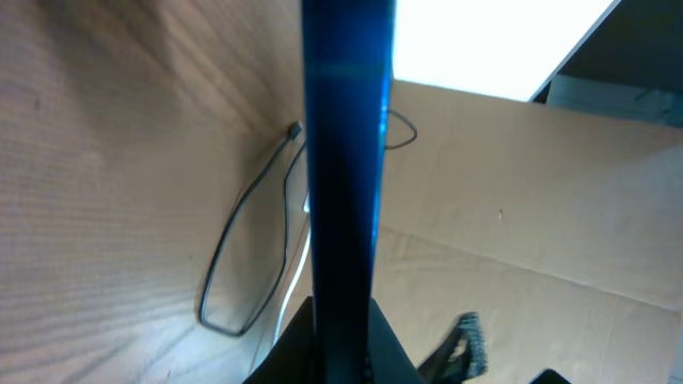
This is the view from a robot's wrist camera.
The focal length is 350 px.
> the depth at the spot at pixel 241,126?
31.8 centimeters
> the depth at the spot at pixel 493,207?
85.8 centimeters
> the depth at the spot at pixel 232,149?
31.3 centimeters
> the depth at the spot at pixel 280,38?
33.9 centimeters
